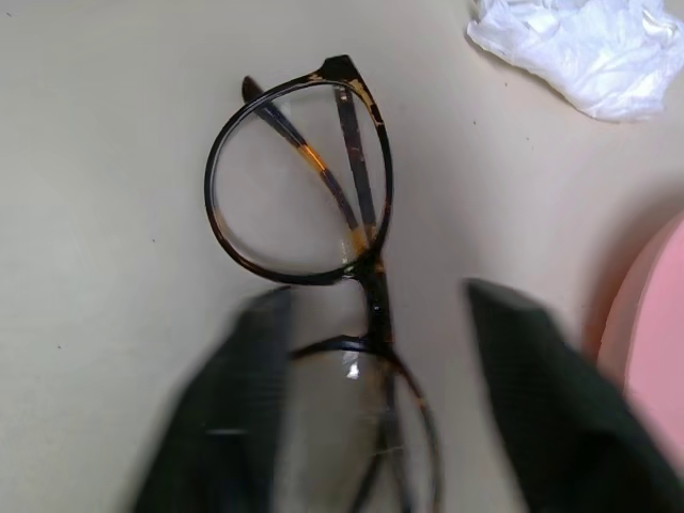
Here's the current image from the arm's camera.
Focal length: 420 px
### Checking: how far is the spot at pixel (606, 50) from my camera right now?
0.172 meters

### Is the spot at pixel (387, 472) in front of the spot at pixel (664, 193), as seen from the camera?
Yes

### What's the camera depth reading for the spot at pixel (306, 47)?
0.126 meters

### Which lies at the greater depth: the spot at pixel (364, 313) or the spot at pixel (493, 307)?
The spot at pixel (364, 313)

